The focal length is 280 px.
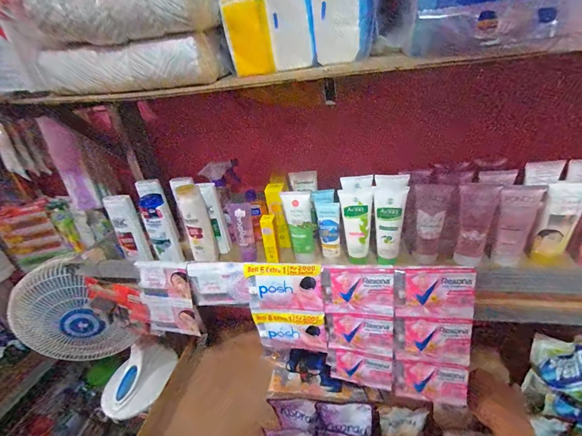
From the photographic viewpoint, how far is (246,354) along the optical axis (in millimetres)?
875

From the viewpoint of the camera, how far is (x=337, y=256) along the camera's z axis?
22.17 inches

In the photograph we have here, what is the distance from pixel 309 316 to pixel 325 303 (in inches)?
1.63

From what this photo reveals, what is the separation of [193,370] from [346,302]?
2.077ft

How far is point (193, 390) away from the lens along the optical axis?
803 mm

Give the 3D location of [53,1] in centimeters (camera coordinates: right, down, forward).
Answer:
(-32.2, -29.4, 38.6)

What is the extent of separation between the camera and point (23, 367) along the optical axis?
0.953 metres

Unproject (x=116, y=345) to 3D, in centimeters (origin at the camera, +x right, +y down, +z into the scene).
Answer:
(-52.6, 38.6, 85.8)

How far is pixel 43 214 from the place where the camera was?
34.44 inches

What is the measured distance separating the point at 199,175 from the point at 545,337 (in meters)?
0.820

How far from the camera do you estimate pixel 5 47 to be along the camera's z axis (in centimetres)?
41.9

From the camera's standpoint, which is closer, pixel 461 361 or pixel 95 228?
pixel 461 361

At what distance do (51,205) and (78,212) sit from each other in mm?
144

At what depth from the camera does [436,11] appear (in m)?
0.317

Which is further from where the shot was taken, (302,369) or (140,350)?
(140,350)

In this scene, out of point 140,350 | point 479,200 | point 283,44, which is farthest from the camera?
point 140,350

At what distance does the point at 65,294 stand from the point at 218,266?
0.552 metres

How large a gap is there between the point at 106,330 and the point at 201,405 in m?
0.334

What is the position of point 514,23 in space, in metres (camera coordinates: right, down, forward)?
(0.235, -0.204, 0.299)

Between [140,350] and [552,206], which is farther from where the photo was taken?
[140,350]

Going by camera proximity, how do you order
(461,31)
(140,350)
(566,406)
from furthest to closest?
(140,350) > (566,406) > (461,31)

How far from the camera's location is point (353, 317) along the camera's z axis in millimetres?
469

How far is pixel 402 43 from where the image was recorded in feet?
1.234
